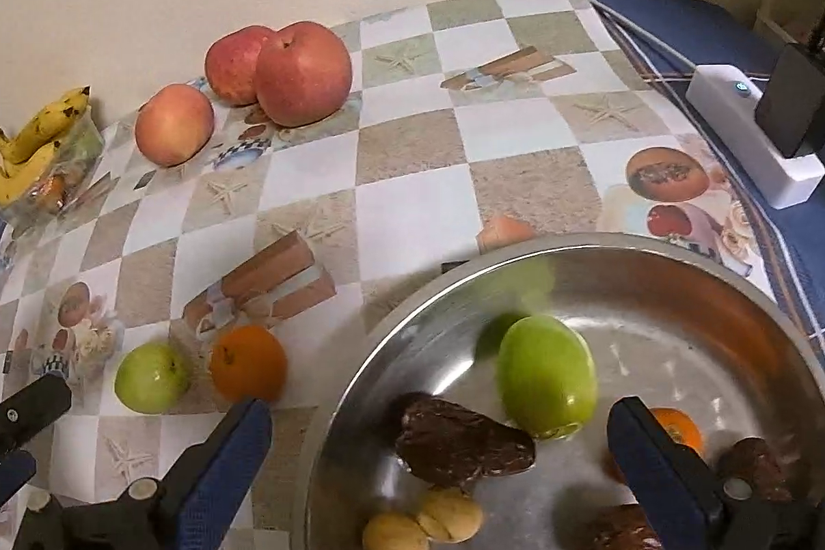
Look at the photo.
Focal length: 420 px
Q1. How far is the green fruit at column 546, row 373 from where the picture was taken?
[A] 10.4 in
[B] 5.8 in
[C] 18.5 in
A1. [B]

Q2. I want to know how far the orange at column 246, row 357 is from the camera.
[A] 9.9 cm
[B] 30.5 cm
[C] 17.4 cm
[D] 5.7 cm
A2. [C]

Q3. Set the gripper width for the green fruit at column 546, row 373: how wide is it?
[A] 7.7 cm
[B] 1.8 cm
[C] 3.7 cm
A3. [C]

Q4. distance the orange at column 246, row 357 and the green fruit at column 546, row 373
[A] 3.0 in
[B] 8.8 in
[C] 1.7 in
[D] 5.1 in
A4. [D]

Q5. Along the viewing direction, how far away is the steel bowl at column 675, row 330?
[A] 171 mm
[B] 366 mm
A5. [A]

